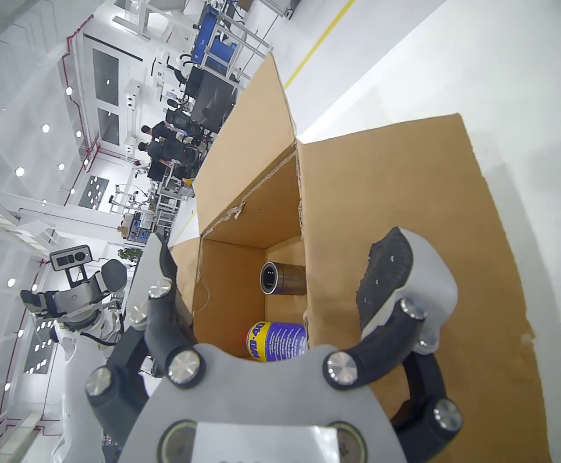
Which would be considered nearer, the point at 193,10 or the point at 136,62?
the point at 193,10

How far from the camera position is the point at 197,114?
3.66m

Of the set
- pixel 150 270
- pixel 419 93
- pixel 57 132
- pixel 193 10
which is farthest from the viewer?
pixel 57 132

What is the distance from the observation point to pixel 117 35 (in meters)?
4.07

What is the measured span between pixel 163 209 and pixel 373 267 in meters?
5.64

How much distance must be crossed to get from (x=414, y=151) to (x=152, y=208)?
587.3 centimetres

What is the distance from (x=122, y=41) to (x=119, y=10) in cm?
58.2

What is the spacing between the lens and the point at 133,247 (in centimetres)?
505.6

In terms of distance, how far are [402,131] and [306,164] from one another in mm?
82

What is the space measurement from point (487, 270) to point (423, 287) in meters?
0.10

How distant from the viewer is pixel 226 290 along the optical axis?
405mm

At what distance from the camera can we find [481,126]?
20.0cm

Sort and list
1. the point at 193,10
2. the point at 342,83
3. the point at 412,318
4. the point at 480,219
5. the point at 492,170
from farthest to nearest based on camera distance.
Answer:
the point at 193,10
the point at 342,83
the point at 492,170
the point at 480,219
the point at 412,318

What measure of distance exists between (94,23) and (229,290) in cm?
670.4

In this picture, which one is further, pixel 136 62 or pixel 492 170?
pixel 136 62

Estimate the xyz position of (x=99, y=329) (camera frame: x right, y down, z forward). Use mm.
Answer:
(-356, 216, 391)

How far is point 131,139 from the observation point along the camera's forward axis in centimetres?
552.3

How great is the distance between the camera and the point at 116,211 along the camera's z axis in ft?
17.41

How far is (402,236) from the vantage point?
3.44 inches

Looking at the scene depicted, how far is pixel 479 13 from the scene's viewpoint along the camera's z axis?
0.21 meters

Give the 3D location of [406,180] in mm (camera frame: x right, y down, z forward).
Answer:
(100, -32, 158)

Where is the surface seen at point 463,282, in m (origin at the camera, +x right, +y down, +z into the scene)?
(0.120, 0.039, 0.127)

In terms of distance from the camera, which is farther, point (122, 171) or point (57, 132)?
point (122, 171)
